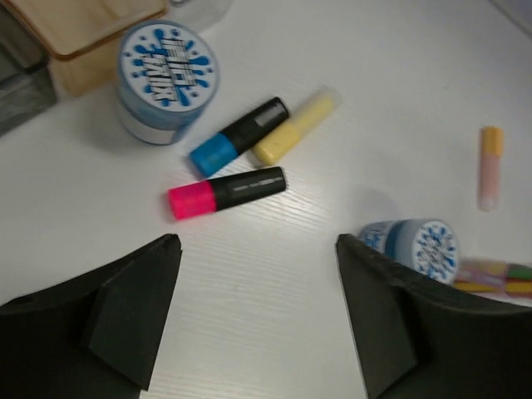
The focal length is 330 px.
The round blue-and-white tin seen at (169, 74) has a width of 6.2 centimetres.
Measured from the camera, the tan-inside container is 24.9 centimetres away.
